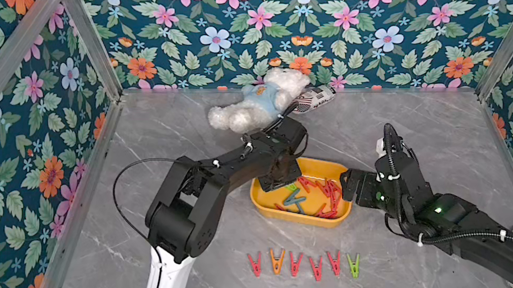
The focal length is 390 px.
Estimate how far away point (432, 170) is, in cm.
104.9
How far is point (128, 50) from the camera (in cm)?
114.4
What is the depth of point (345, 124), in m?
1.14
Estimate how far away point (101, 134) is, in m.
1.18
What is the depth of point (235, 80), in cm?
124.1
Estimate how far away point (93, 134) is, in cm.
115.3
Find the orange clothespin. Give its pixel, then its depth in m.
(277, 263), 0.873 m
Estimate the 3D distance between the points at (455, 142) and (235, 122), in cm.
62.7
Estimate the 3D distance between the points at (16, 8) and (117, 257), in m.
0.59
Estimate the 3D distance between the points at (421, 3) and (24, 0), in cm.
96.1
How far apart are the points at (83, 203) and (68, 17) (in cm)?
49.0
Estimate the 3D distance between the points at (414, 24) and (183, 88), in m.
0.73
